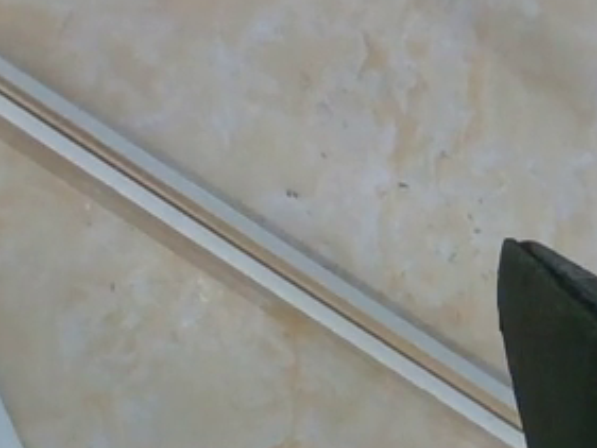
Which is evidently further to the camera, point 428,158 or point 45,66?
point 428,158

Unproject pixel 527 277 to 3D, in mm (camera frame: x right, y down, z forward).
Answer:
(33, 7, 136)

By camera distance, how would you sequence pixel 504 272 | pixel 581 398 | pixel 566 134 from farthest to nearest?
pixel 566 134 > pixel 504 272 > pixel 581 398

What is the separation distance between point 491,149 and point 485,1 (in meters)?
0.08

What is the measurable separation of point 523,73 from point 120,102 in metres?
0.21

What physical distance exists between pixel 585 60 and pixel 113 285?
281 mm

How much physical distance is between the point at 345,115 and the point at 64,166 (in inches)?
5.37

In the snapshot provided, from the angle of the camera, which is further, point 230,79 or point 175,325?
point 230,79

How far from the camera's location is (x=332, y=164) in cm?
43.3

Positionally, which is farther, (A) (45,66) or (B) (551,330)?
(A) (45,66)

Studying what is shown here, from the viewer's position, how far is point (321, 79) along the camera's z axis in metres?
0.44

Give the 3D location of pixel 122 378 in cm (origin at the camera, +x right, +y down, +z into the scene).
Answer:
(-7.3, 6.3, 37.8)

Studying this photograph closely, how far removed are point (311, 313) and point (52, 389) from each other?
116 millimetres

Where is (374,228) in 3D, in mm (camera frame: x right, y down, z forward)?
(35, 1, 433)

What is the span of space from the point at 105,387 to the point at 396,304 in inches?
5.35

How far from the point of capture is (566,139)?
481mm

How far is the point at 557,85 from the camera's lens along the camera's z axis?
488mm

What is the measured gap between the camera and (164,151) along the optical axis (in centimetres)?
40.7

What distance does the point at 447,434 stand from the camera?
42.0cm

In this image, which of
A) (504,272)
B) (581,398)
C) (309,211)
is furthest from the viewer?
(309,211)

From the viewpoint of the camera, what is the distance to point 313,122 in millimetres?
435

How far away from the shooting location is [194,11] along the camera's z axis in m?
0.43

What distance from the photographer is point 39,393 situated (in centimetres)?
36.6
